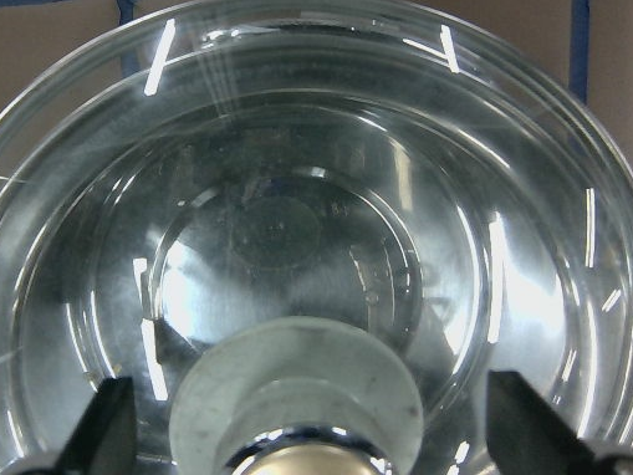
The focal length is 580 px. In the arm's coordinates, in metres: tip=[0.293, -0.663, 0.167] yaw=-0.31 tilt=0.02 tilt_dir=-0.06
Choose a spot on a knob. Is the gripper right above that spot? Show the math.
Knob: pixel (291, 402)
Where the gripper would land: (306, 386)
Offset right in the picture ~ -0.006 m
Offset up in the picture ~ 0.004 m
Picture right, in the arm's axes = (cos(yaw), sin(yaw)) = (cos(-0.31), sin(-0.31)) = (0.952, -0.305)
Picture up, in the arm's axes = (-sin(yaw), cos(yaw)) = (0.305, 0.952)
Move = offset right * picture right + offset up * picture up = -0.006 * (0.952, -0.305) + 0.004 * (0.305, 0.952) = (-0.004, 0.006) m
Target = tip + move = (0.293, -0.663) + (-0.004, 0.006) = (0.289, -0.657) m
Length of the move = sqrt((-0.004)**2 + 0.006**2) = 0.007 m
Lined up (within 0.02 m)? 0.007 < 0.02, so yes
